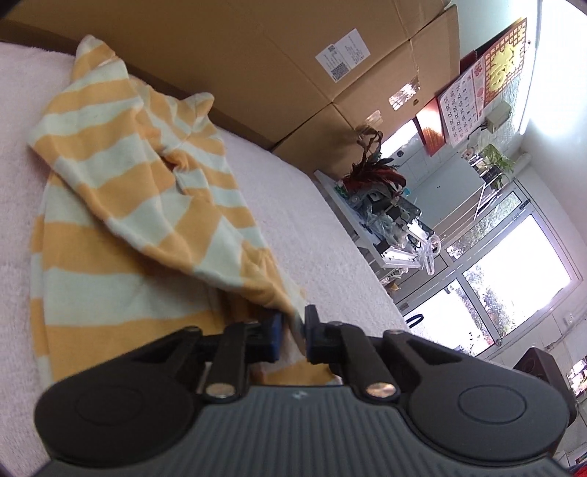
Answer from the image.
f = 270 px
What is the depth value of point (x=237, y=118)? (in mm)
419 millimeters.

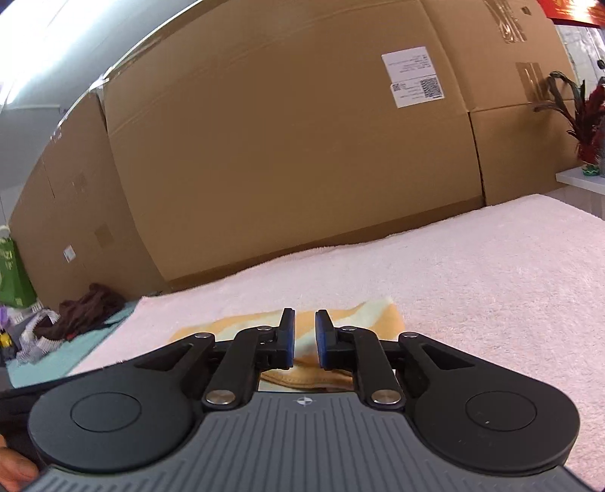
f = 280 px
What is the depth value of point (x=96, y=145)? (in mm)
474 millimeters.

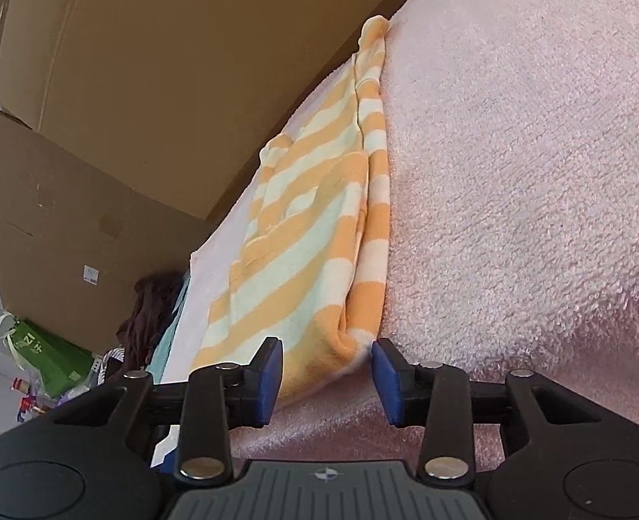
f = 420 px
What is the depth value of point (x=88, y=339)? (in mm)
1237 millimeters.

